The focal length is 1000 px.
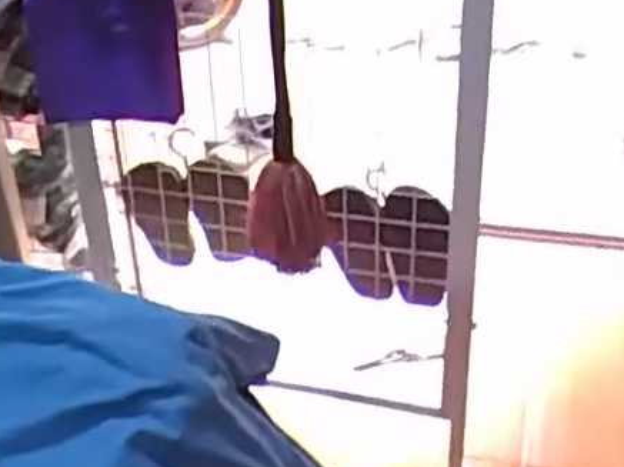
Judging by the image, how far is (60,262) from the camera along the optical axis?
166.7 centimetres

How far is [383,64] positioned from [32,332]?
0.894 metres

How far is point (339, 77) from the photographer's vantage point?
54.09 inches

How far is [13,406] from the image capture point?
0.583 metres

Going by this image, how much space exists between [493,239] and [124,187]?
3.273 feet

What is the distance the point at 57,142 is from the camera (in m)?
1.491

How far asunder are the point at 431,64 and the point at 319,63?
23.2 centimetres

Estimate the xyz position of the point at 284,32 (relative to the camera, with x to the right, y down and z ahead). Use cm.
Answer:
(-3.4, -25.3, 124.7)

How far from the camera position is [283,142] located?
4.443ft

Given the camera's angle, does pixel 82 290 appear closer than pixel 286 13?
Yes

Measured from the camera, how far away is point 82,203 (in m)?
1.613

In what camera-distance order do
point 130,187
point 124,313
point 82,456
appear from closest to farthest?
point 82,456
point 124,313
point 130,187

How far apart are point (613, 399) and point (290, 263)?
2.869 feet

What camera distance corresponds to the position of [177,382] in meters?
0.590

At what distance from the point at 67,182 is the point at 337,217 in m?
0.436

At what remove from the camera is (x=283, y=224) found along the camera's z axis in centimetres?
137.6

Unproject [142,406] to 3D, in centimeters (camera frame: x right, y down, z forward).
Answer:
(-9.8, 9.9, 57.7)

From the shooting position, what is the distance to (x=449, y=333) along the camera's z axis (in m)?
1.463

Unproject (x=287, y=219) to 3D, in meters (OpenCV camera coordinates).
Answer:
(-0.033, -0.020, 1.371)

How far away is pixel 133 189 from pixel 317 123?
1.033 feet

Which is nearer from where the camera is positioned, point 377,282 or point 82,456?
point 82,456

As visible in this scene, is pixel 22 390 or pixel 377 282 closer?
pixel 22 390

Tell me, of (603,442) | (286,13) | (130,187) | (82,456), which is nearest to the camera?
(82,456)
